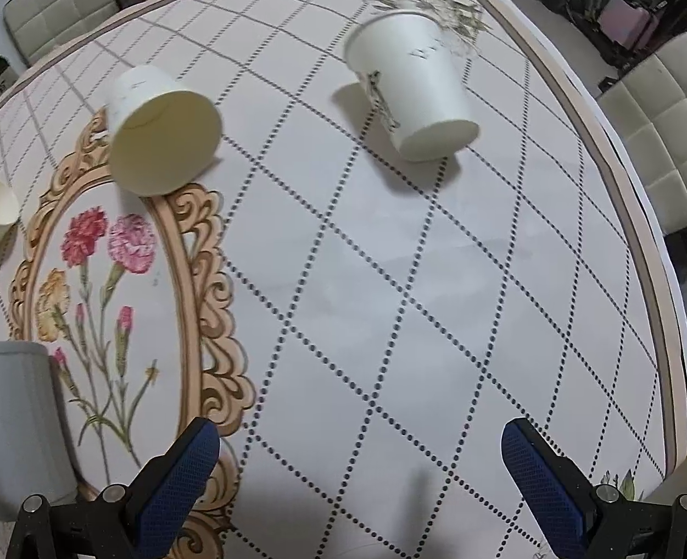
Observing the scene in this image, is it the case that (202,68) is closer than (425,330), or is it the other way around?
(425,330)

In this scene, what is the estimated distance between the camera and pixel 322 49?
0.786 ft

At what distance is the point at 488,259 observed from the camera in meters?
0.195

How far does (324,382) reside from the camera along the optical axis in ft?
0.568

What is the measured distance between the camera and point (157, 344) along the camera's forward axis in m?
0.175

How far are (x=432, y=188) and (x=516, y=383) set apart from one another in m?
0.131

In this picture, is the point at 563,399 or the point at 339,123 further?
the point at 339,123

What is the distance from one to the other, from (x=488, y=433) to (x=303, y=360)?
115mm

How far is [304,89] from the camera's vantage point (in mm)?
225

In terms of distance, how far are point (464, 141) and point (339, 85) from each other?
10.6 cm

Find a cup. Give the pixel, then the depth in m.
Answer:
(413, 82), 0.164 m

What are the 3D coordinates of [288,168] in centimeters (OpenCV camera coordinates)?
(-3.5, -7.1, 20.6)

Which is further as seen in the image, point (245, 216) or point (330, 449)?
point (245, 216)

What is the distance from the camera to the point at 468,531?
151 mm

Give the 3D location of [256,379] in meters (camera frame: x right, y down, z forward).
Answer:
(-0.047, 0.053, 0.172)

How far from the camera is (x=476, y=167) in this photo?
8.34 inches

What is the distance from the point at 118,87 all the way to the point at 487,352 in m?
0.290

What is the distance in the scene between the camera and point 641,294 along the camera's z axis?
0.195m
